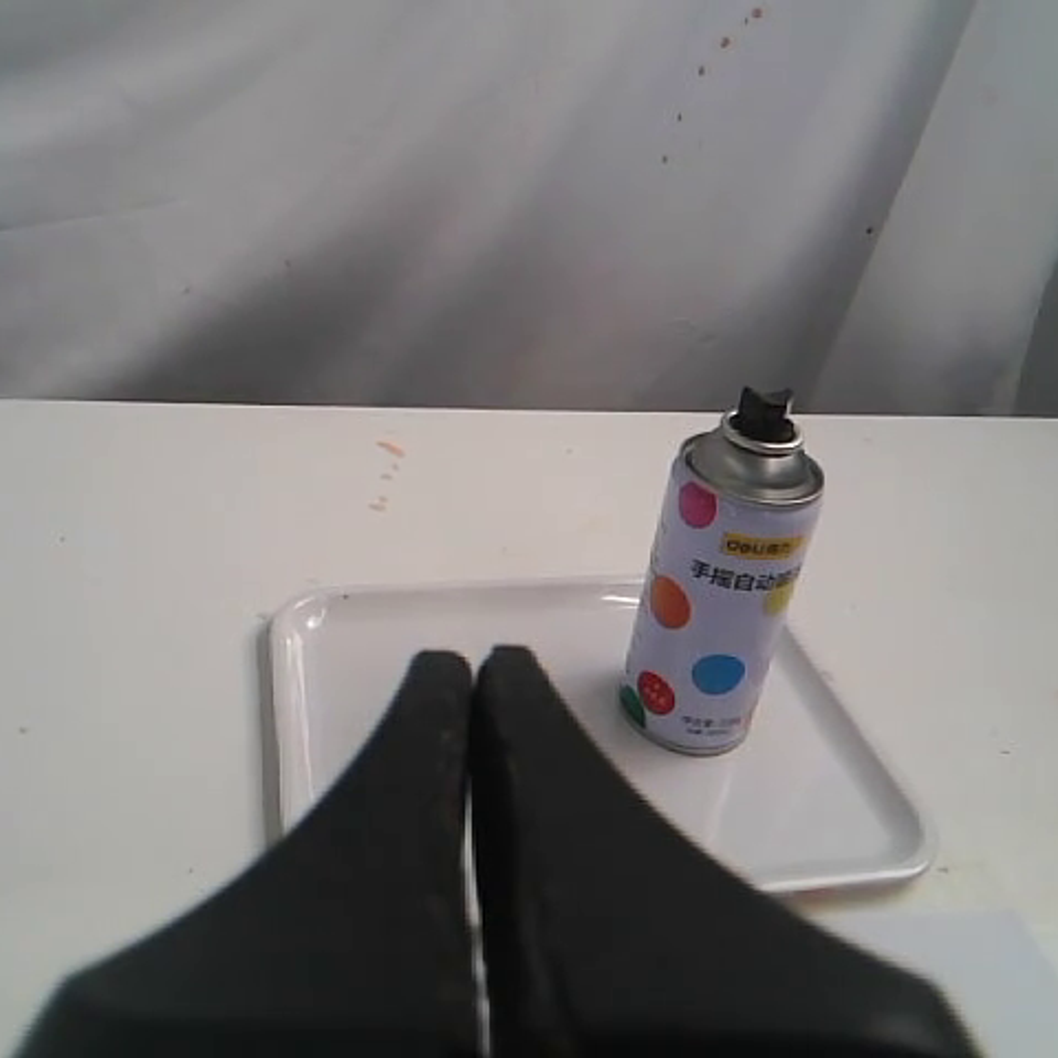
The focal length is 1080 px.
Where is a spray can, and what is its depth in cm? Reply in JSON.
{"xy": [719, 609], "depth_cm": 44.6}
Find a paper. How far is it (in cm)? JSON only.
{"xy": [1001, 970], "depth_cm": 40.6}
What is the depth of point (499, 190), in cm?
81.3
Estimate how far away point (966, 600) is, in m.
0.614
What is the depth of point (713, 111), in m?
0.815
